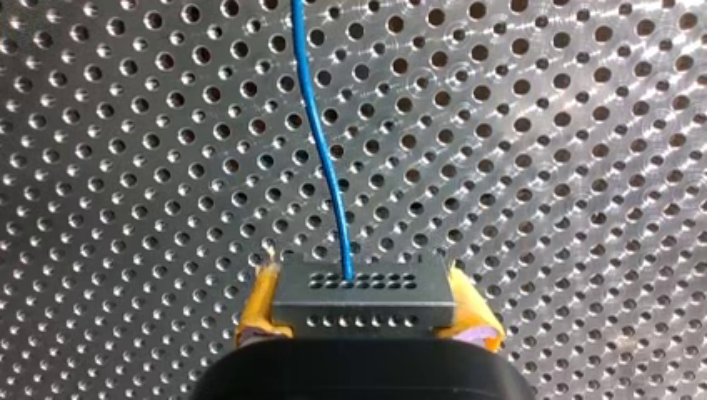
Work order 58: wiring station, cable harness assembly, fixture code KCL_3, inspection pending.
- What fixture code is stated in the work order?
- KCL_3
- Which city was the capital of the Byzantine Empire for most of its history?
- Constantinople was the capital of the Byzantine Empire for most of its history.
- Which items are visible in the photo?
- Cable, block with holes, gripper, perforated metal surface
- Taking depth into account, what's the distance between the spot at pixel (x=607, y=332) and the connector near (x=364, y=295)?
- 25.9cm
- What's the as-the-crow-flies distance from the spot at pixel (x=52, y=32) to the spot at pixel (x=259, y=320)?
- 22.9cm
- Okay, the spot at pixel (x=466, y=335) versus the spot at pixel (x=417, y=214): which one's closer to the camera?
- The spot at pixel (x=466, y=335)
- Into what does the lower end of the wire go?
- A hole in the grey block
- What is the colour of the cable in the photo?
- The cable is blue.
- Is the camera closer to the spot at pixel (x=197, y=117) than to the connector near (x=364, y=295)? Reply YES or NO.
- NO
